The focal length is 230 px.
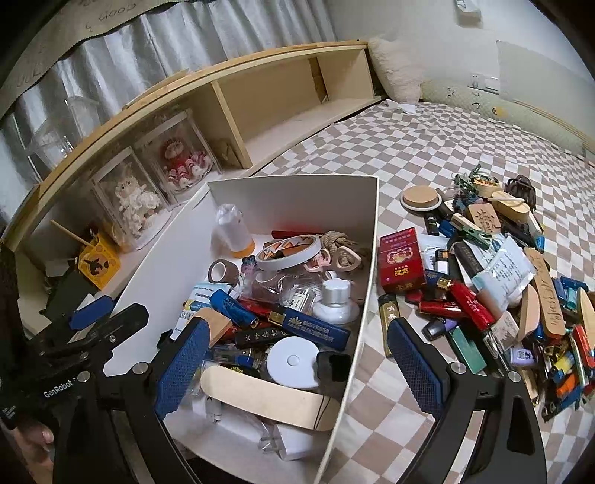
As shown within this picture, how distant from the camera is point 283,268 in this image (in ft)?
0.912

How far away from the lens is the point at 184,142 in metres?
0.502

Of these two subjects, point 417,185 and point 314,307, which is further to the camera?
point 417,185

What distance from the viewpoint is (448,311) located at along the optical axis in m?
0.226

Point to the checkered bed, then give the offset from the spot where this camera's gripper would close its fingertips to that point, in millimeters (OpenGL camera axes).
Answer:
(427,149), offset (340, 322, -365)

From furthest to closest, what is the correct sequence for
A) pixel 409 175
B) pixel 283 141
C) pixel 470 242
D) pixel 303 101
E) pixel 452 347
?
pixel 303 101 → pixel 283 141 → pixel 409 175 → pixel 470 242 → pixel 452 347

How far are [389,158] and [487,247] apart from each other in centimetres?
34.0

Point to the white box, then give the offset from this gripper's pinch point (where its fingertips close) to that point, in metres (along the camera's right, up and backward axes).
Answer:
(290, 193), offset (-0.014, 0.123, -0.179)

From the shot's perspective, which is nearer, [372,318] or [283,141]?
[372,318]

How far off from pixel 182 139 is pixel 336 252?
0.512 metres

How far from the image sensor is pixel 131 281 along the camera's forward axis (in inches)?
8.85

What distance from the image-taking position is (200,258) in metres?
0.343

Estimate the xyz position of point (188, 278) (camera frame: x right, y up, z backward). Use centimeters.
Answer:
(-16.8, -3.3, -32.0)

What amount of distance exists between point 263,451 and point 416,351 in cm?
21.1

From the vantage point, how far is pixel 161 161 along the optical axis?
1.576 ft

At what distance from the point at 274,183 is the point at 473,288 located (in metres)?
0.298

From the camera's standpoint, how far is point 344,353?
0.199m

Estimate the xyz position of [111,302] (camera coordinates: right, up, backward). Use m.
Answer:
(-0.200, -0.049, -0.181)

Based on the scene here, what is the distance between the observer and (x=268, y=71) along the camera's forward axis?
674 millimetres
